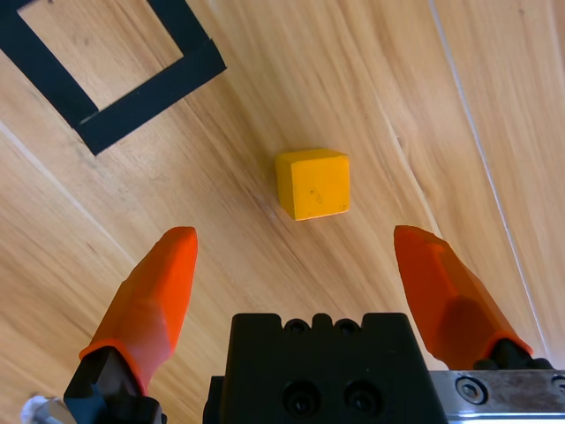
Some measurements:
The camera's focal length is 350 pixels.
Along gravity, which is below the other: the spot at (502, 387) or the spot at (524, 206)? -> the spot at (524, 206)
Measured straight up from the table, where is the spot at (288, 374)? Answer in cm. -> 19.3 centimeters
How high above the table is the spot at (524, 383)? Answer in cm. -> 20.3 centimeters
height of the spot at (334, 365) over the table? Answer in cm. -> 19.4 centimeters
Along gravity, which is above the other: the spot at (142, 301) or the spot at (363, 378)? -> the spot at (363, 378)
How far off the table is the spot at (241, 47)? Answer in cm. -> 0.0 centimeters
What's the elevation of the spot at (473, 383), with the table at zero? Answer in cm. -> 19.9 centimeters
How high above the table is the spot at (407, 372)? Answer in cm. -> 19.9 centimeters
